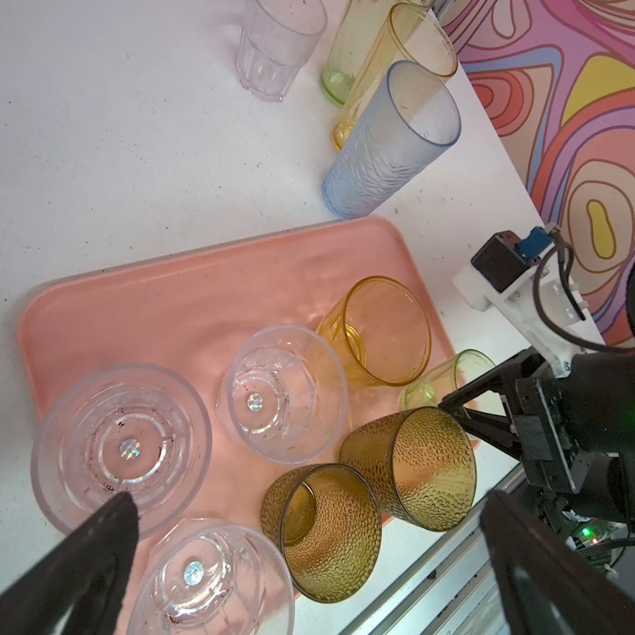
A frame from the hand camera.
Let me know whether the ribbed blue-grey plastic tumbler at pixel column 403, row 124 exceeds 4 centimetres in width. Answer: Yes.
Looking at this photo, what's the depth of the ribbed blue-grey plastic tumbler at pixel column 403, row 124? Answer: Approx. 29.1 centimetres.
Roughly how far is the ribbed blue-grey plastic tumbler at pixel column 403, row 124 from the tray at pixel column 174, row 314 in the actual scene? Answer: Approx. 23.9 centimetres.
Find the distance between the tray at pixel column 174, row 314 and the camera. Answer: Approx. 29.9 centimetres.
